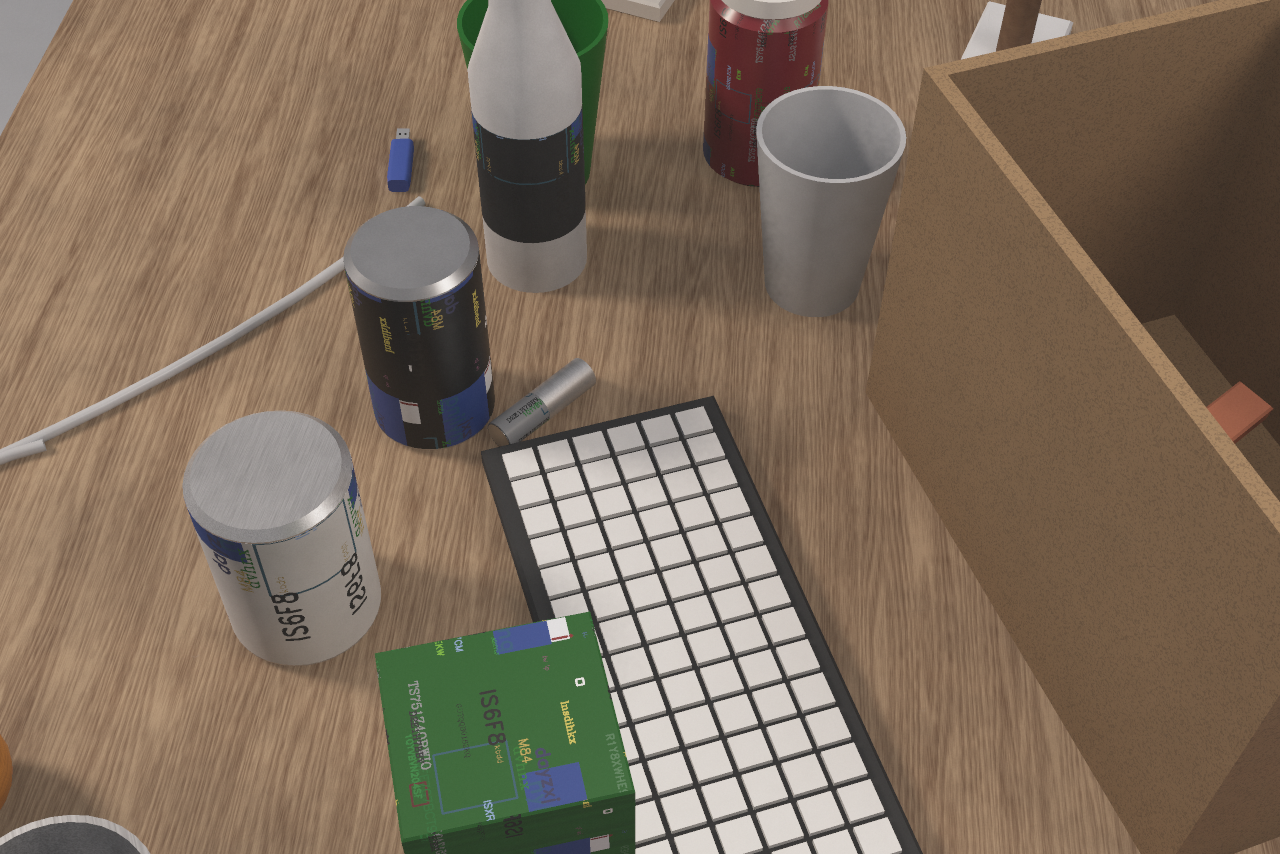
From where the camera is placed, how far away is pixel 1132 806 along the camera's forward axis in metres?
0.671

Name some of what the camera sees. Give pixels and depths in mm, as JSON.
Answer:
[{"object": "can", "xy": [422, 325], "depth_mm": 740}, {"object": "cup", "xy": [823, 212], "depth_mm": 808}]

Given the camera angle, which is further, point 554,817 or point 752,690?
point 752,690

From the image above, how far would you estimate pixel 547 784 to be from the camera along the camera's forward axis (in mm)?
467

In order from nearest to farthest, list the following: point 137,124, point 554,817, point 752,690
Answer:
1. point 554,817
2. point 752,690
3. point 137,124

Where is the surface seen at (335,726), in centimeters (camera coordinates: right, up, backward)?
(-14.2, -14.0, -71.4)

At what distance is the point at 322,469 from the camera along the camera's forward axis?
2.202ft

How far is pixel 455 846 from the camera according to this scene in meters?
0.466

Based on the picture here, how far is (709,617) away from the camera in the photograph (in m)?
0.733

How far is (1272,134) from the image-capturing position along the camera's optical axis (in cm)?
75.9

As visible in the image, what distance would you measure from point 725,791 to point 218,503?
0.837 feet

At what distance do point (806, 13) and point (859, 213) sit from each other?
132mm

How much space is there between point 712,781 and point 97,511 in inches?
13.87

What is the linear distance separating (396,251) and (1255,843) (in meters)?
0.479

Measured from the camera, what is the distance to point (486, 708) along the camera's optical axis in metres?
0.484

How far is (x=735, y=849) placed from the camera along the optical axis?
658 mm

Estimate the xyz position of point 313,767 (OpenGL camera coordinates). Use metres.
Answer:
(-0.150, -0.156, -0.700)
